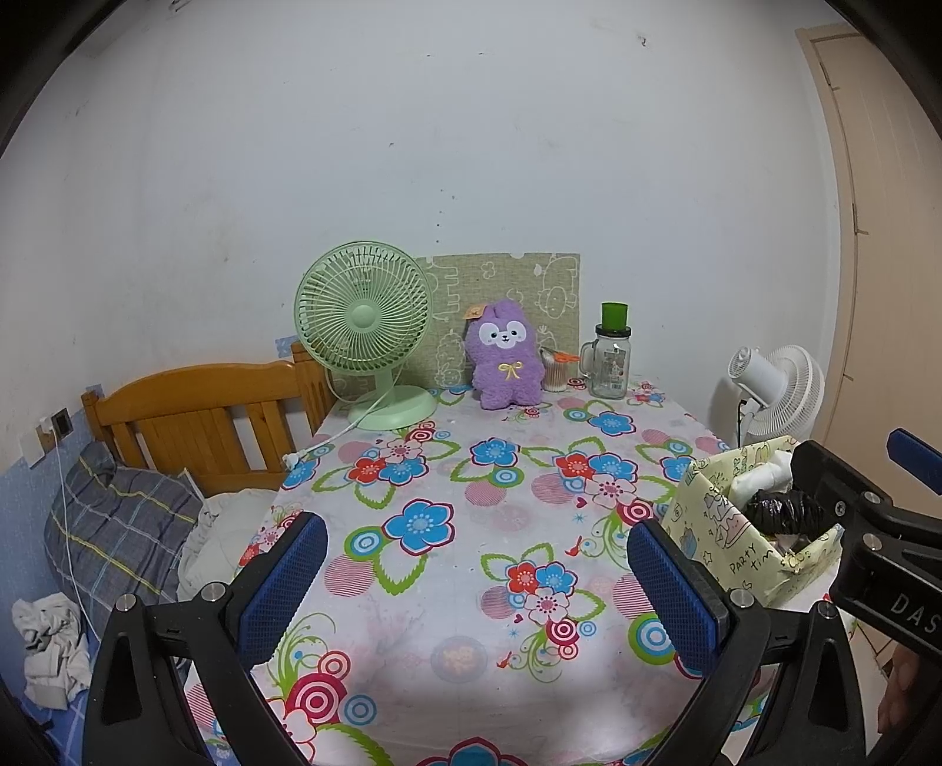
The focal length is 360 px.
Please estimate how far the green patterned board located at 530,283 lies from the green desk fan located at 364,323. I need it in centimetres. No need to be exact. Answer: That's roughly 39 cm.
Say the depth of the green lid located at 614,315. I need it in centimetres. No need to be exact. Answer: 63 cm from the camera.
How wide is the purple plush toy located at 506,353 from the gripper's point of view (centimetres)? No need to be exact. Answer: Maybe 12 cm.
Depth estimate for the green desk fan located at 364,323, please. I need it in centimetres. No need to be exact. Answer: 50 cm or so.
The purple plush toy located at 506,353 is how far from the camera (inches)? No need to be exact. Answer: 26 in or so.
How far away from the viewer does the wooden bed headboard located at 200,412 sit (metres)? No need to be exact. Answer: Maybe 0.73 m.
